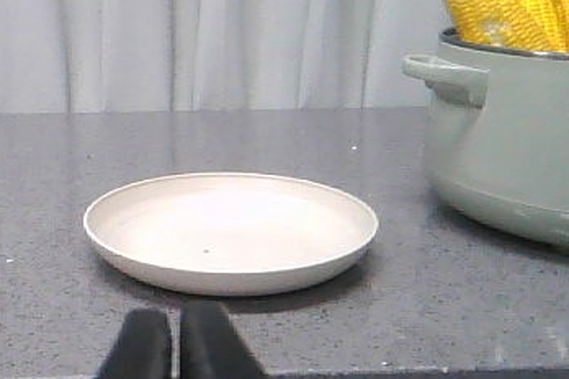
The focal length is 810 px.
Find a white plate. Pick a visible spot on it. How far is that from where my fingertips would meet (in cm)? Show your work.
Where the fingertips would meet: at (173, 356), depth ≈ 12.0 cm
White plate: at (210, 232), depth ≈ 57.4 cm
Ahead = object depth − fingertip depth = 57.4 − 12.0 = 45.4 cm
Right of the fingertips ≈ 2.7 cm
Down from the fingertips ≈ 2.6 cm
Total distance = √(ahead² + right² + down²) = √(45.4² + 2.7² + 2.6²) = 45.6 cm
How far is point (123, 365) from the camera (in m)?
0.10
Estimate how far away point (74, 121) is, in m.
0.96
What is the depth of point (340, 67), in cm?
101.9
